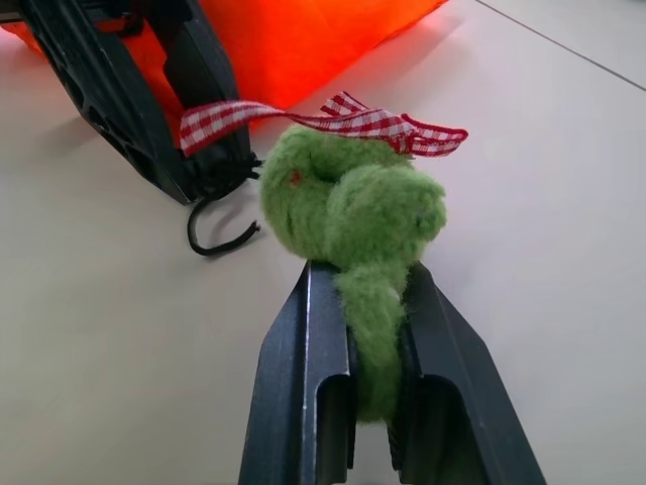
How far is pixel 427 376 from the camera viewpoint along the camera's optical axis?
0.185 feet

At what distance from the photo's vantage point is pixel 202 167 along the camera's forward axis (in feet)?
0.425

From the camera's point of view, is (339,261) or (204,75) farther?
(204,75)

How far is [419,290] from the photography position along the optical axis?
0.236ft

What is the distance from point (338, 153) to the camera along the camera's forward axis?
0.084 metres

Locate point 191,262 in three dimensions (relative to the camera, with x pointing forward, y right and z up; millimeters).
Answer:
(125, -40, -6)

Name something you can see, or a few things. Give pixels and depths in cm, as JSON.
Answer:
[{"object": "green tassel", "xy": [353, 217], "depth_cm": 7.1}]

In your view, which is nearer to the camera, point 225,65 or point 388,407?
point 388,407

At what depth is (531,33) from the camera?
0.817ft

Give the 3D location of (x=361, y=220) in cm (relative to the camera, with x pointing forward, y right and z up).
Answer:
(7.1, 0.8, 0.4)

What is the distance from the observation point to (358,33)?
0.652ft

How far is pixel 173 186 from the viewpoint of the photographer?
12.8cm

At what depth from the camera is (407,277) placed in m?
0.074

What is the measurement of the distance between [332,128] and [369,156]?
10 millimetres

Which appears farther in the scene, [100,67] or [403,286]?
[100,67]

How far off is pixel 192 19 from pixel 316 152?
2.84 inches

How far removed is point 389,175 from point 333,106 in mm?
31

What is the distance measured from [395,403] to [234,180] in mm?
98
